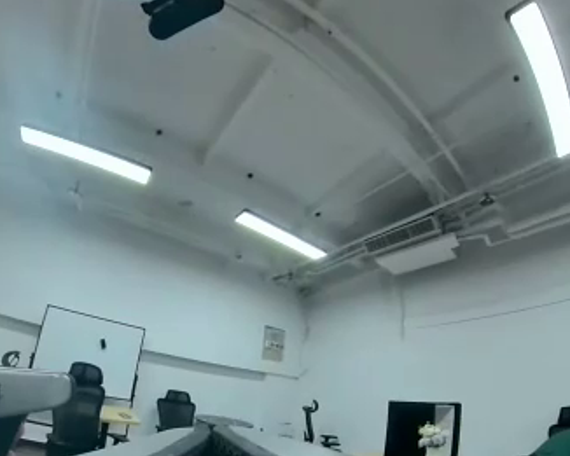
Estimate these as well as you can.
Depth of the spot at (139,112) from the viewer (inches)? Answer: The spot at (139,112) sits 94.6 in from the camera.
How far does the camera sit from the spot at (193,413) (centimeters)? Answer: The depth of the spot at (193,413) is 265.2 cm.
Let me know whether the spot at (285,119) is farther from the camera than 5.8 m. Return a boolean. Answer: False
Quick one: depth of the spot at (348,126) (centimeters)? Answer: The camera sees the spot at (348,126) at a depth of 270.6 cm.
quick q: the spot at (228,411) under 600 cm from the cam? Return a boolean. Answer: True
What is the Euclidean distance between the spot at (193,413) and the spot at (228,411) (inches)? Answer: The real-world distance between the spot at (193,413) and the spot at (228,411) is approximately 29.6 in.
